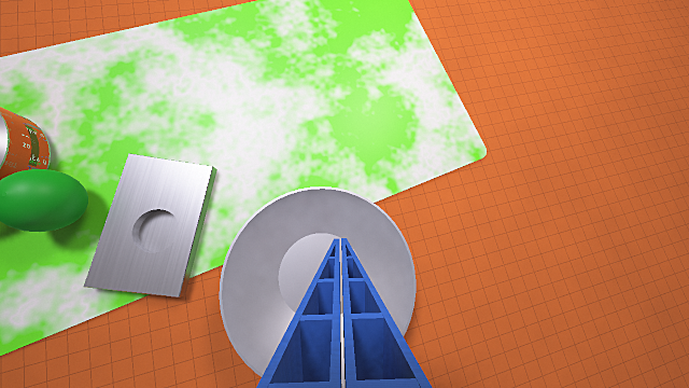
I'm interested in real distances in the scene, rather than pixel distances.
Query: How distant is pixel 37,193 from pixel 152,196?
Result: Approximately 6 cm.
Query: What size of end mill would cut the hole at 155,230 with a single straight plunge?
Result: Approximately 3 cm.
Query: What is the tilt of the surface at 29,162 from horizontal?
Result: Approximately 90°.
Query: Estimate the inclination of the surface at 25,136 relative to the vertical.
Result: Approximately 0°.
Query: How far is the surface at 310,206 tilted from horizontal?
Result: Approximately 48°.
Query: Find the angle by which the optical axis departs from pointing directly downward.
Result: Approximately 13°.
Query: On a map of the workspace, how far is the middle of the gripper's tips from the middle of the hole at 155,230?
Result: Approximately 13 cm.
